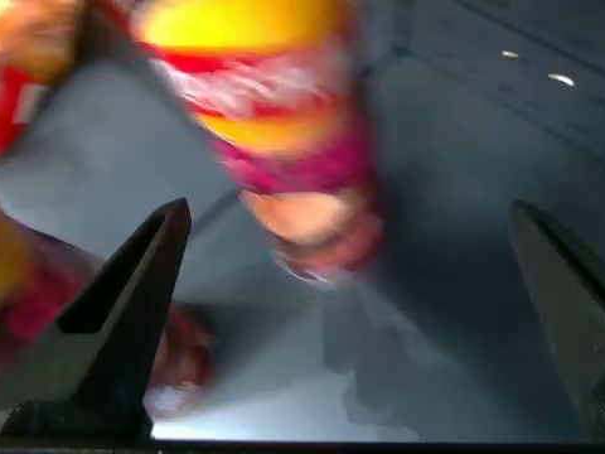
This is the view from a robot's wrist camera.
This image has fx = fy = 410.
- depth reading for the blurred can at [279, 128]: 126 mm
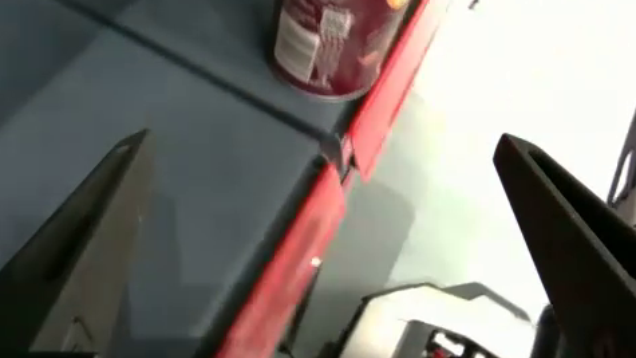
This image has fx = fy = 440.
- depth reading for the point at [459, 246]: 1282 mm
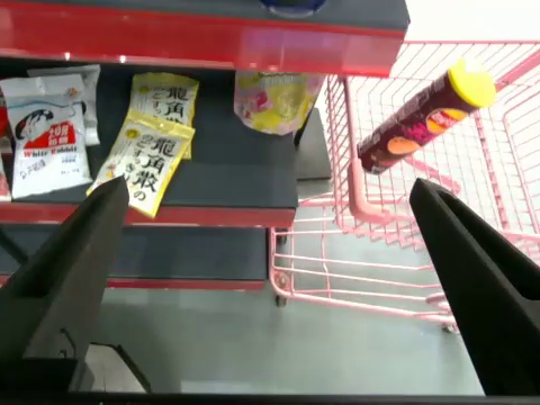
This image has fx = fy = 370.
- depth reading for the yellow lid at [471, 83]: 467 mm
